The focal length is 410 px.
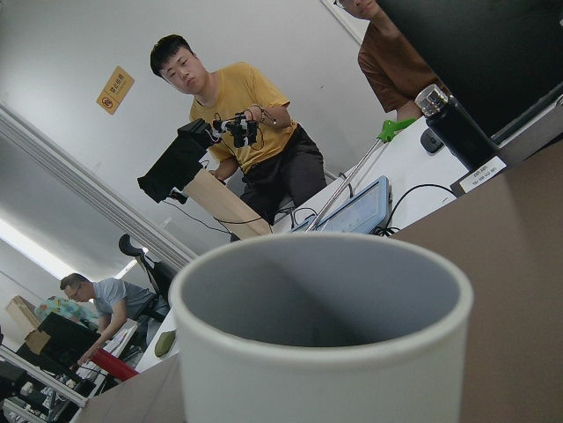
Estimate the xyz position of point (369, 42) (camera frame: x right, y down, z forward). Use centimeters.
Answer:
(34.0, -65.2, 158.7)

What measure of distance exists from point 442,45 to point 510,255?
0.324m

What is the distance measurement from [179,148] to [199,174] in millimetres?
145

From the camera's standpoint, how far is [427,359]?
0.318 feet

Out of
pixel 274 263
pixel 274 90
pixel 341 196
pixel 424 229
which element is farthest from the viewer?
pixel 274 90

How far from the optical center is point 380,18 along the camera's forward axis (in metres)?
1.491

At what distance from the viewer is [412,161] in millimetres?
1156

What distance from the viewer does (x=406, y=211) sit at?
99.7 cm

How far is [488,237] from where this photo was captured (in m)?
0.572

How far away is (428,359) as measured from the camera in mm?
97

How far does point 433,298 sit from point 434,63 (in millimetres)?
585

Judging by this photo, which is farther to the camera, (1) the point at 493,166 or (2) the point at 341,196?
(2) the point at 341,196

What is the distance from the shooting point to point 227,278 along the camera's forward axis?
0.143 m

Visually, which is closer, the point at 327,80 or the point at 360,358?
the point at 360,358

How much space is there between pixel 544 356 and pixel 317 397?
41.1cm

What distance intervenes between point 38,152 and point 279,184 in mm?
1216

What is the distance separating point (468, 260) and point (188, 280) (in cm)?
53.2

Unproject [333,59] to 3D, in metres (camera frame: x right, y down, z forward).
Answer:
(0.316, -0.929, 2.511)

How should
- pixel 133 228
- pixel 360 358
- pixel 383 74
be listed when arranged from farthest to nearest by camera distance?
pixel 383 74 → pixel 133 228 → pixel 360 358

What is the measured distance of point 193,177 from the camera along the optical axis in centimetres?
162.6

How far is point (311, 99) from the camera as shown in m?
2.664

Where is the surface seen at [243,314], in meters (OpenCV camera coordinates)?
(-0.014, 0.038, 0.150)

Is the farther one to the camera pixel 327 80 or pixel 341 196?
pixel 327 80
